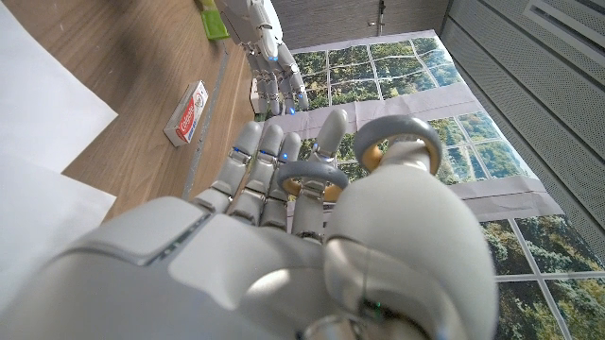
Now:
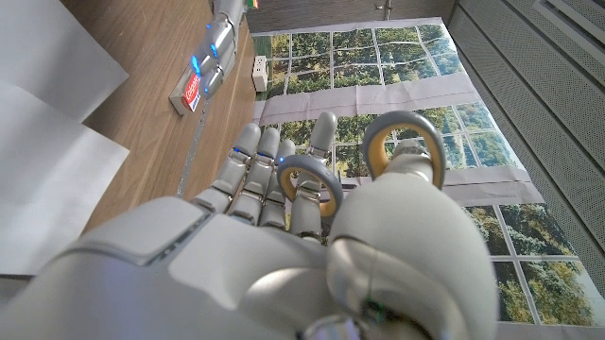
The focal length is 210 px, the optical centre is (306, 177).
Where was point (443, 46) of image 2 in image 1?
[439, 58]
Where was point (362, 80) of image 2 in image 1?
[360, 96]
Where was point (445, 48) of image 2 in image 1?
[441, 59]
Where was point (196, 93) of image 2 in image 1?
[191, 123]
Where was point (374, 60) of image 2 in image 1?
[371, 76]
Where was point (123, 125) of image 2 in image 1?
[113, 165]
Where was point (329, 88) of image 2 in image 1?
[327, 106]
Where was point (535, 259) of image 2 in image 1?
[562, 277]
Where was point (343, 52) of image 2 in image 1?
[339, 69]
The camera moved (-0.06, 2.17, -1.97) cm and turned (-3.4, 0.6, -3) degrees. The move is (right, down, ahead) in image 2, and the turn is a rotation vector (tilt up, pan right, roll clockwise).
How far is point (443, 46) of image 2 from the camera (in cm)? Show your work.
Same point in image 1: (439, 58)
Lens distortion: small, but non-square pixels can throw off triangulation
Depth by eye ≈ 86.0 cm
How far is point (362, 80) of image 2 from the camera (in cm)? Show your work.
Same point in image 1: (360, 96)
Lens distortion: small, but non-square pixels can throw off triangulation
Depth by eye ≈ 84.1 cm
